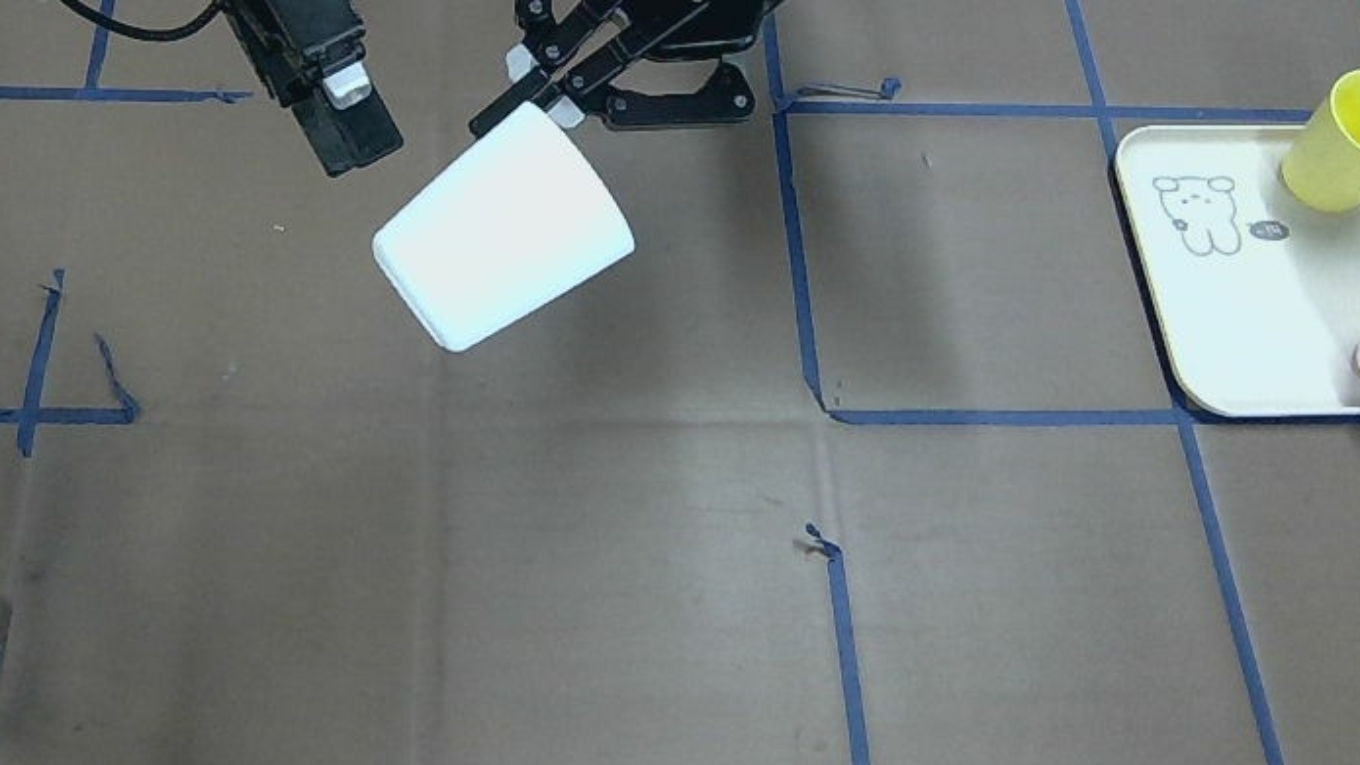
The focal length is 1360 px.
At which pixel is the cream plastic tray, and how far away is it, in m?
(1263, 302), 0.920 m
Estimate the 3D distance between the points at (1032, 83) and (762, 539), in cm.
41.0
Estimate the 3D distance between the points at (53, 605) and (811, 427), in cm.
46.8
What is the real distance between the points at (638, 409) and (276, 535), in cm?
23.5
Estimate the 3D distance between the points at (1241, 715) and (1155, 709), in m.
0.050
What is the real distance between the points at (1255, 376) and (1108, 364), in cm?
9.6
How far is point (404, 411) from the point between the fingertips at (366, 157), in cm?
30.0
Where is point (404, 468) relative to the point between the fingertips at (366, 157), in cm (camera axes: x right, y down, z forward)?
-0.9, 18.1, 24.3
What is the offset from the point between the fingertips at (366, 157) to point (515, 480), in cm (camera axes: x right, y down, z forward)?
5.9, 18.8, 24.2
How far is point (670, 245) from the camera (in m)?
0.921
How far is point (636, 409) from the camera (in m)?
0.863
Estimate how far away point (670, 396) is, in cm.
86.5
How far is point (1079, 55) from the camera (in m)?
1.023
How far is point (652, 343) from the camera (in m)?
0.889
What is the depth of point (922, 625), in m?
0.803
